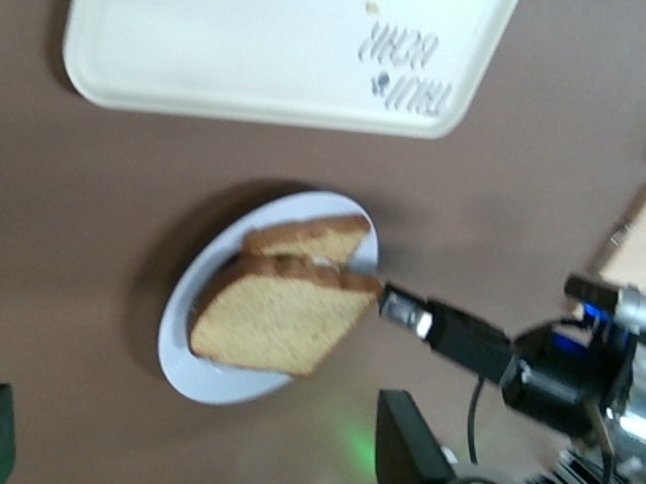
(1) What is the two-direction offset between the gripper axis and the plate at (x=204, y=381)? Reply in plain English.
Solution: It's 18 millimeters left and 138 millimeters down.
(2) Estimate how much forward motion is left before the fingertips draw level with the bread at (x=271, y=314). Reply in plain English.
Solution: 311 millimeters or so.
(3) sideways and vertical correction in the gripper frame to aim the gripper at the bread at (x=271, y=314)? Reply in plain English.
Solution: It's 37 millimeters right and 62 millimeters down in the gripper's frame.
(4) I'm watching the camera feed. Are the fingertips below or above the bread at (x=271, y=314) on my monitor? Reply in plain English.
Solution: In the image, the fingertips are below the bread at (x=271, y=314).
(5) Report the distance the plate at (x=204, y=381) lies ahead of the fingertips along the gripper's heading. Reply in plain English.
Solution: Around 365 millimeters forward.
